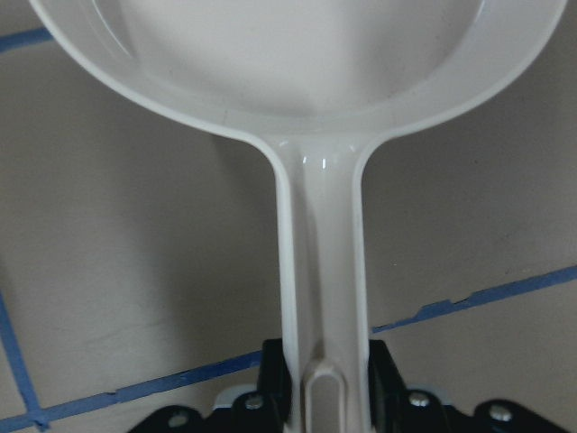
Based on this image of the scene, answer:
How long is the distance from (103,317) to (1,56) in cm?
18.0

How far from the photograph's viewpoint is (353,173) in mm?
159

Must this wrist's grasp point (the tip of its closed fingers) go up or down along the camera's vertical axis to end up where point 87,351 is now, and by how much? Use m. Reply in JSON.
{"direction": "down", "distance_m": 0.032}

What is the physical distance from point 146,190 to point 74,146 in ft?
0.176

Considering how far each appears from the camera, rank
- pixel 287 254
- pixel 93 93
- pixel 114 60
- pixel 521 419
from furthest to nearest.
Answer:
pixel 93 93, pixel 114 60, pixel 287 254, pixel 521 419

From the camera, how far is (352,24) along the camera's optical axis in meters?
0.212

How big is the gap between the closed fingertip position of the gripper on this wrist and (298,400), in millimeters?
16

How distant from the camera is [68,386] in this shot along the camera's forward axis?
281 millimetres

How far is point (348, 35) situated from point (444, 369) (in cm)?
23.1

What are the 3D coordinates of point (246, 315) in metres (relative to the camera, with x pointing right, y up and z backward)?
(-0.030, -0.067, -0.287)

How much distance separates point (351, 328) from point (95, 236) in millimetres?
198

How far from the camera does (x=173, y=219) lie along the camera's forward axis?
28.0 cm

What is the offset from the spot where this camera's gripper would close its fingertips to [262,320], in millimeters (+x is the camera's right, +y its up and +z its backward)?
(-32, -13, -128)

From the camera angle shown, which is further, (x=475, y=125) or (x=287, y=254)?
(x=475, y=125)

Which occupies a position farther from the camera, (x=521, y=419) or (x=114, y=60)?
(x=114, y=60)

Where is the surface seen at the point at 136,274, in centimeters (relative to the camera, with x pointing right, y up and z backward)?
(-10.4, -3.8, -28.1)

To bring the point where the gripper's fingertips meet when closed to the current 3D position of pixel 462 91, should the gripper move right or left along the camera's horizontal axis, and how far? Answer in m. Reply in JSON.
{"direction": "right", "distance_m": 0.062}

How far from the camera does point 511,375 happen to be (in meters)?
0.299

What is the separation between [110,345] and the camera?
0.282 m

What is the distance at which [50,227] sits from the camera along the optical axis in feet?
0.904

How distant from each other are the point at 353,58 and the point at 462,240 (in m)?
0.153

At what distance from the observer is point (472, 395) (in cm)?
29.8

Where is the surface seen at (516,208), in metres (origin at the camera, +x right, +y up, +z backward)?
(0.158, 0.007, -0.294)

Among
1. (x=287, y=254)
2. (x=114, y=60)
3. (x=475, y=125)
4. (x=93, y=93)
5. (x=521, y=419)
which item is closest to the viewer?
(x=521, y=419)

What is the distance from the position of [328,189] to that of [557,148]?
0.720ft

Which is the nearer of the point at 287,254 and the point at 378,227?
the point at 287,254

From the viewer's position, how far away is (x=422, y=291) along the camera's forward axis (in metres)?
0.294
